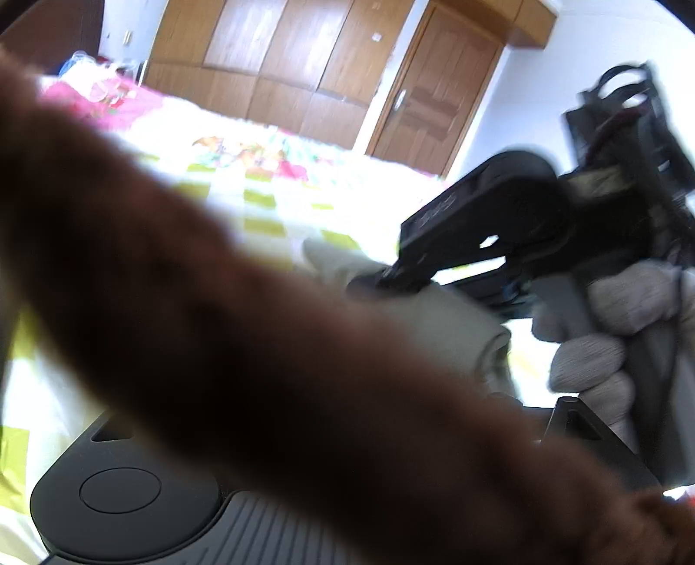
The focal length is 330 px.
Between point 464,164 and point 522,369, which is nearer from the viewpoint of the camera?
point 522,369

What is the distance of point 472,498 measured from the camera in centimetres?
5.5

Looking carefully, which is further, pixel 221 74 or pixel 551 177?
pixel 221 74

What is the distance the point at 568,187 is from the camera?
0.332ft

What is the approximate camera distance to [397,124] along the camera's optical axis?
2.735 meters

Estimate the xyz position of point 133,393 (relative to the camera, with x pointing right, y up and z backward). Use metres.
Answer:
(-0.057, -0.025, -0.069)

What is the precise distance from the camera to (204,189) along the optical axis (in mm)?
458

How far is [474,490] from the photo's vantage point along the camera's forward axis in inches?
2.22

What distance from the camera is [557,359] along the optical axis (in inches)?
4.17

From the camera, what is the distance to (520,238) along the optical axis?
128mm

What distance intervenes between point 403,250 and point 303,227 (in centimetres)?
31.1

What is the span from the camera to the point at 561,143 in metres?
1.883

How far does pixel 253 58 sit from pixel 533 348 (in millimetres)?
2349

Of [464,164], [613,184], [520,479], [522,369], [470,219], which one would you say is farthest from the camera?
[464,164]

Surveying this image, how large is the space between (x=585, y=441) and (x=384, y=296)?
0.460 ft

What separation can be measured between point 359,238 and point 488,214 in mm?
367

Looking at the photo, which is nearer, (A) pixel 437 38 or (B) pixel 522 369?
(B) pixel 522 369

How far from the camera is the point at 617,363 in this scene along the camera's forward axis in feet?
0.288

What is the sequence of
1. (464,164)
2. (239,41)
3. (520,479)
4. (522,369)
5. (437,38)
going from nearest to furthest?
(520,479)
(522,369)
(239,41)
(437,38)
(464,164)

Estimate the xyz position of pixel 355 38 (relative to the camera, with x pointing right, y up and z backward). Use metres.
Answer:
(0.051, 1.849, -1.751)

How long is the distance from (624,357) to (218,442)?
136 mm

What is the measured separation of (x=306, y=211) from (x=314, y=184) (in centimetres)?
18.0

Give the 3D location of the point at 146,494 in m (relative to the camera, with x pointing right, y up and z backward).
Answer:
(-0.039, -0.037, -0.045)
